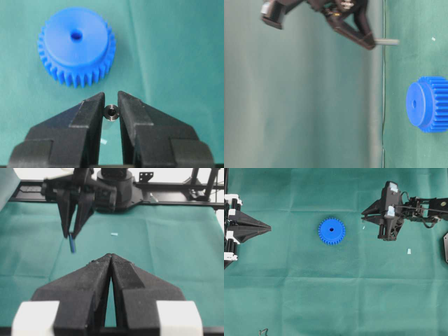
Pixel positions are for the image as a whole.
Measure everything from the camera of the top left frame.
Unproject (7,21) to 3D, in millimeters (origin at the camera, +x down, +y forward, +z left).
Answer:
(-85, 294, 134)

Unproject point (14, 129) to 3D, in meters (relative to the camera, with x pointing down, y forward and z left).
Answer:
(0.048, 0.254, 0.108)

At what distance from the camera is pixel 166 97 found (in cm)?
28.4

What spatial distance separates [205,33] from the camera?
317 mm

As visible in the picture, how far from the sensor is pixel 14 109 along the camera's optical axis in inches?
10.29

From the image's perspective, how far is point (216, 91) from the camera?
11.50 inches

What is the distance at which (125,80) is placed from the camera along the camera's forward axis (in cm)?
28.5

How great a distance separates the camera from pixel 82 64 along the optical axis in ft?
0.798

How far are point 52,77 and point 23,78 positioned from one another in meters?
0.037

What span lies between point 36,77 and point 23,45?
48 mm

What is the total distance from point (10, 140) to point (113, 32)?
0.183 meters

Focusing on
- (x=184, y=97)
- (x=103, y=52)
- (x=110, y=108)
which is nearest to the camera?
(x=110, y=108)

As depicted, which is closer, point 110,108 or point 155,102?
point 110,108

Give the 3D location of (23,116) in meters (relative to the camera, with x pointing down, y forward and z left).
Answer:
(0.033, 0.260, 0.099)

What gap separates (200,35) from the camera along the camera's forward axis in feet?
1.035

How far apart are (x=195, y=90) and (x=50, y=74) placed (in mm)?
181

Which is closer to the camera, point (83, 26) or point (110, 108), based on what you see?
point (110, 108)

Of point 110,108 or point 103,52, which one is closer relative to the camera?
point 110,108

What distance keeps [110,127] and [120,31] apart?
0.129 meters

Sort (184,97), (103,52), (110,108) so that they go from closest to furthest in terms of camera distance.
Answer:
(110,108) → (103,52) → (184,97)

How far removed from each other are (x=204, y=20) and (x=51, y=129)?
0.305m

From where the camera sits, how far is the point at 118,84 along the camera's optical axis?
0.929 feet

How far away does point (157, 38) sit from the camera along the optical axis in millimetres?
308
